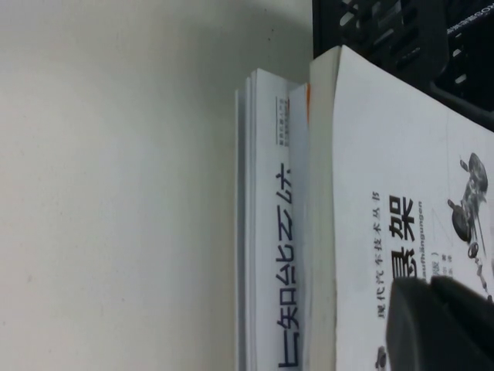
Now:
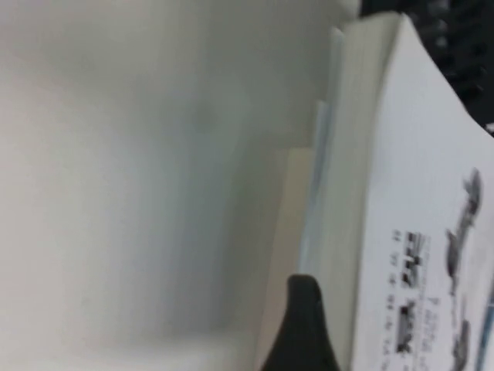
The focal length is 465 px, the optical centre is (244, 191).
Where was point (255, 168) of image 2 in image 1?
[200, 166]
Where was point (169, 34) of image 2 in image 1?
[88, 67]
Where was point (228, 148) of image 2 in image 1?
[164, 150]
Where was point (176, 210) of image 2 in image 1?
[114, 205]
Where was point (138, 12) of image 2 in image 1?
[55, 55]
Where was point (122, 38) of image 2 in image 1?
[42, 75]
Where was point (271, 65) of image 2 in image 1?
[203, 78]
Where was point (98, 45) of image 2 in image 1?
[20, 84]
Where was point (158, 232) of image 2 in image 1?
[97, 224]
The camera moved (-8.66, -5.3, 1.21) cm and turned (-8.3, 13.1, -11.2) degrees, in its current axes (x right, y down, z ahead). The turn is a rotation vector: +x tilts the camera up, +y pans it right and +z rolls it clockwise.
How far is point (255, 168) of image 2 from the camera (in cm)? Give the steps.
In image 1: (200, 166)
Lens distortion: small
Without the rotation = (200, 166) rotated by (8.3, -13.1, 11.2) degrees = (100, 75)
Parallax in x = 100 - 255 = -155 px
Pixels from centre = 100 - 244 = -144 px
Depth = (focal length · move right - pixels from centre · move ahead) / parallax = (465 · (-8.66) - (-144) · 1.21) / (-155) = (-4026.9 - (-174.24)) / (-155) = -3852.66 / (-155) = 24.9 cm
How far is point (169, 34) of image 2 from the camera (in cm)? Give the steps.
In image 1: (88, 67)
Lens distortion: small
Without the rotation = (88, 67) rotated by (8.3, -13.1, 11.2) degrees = (-15, -72)
Parallax in x = -15 - 169 = -184 px
Pixels from centre = -15 - 244 = -259 px
Depth = (focal length · move right - pixels from centre · move ahead) / parallax = (465 · (-8.66) - (-259) · 1.21) / (-184) = (-4026.9 - (-313.39)) / (-184) = -3713.51 / (-184) = 20.2 cm
